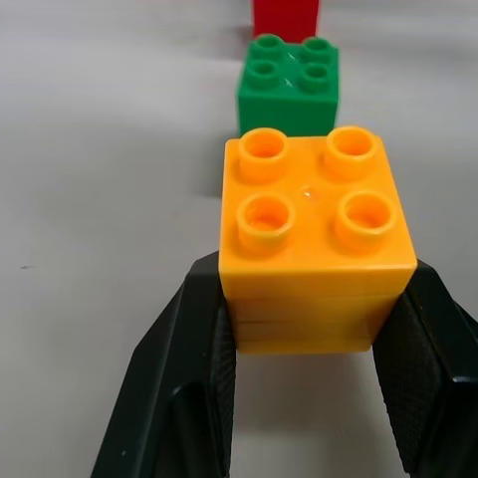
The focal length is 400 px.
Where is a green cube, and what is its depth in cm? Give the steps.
Location: (288, 87)
Opposite edges: (239, 83), (338, 87)
Span in the image = sqrt((338 - 239)^2 + (87 - 83)^2) = 99 px
Real span: about 3.1 cm
Distance = focal length * real span / span in the image = 400 * 3.1 / 99 = 12.5 cm
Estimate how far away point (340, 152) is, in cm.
7.8
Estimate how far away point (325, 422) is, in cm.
8.1
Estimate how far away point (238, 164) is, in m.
0.083
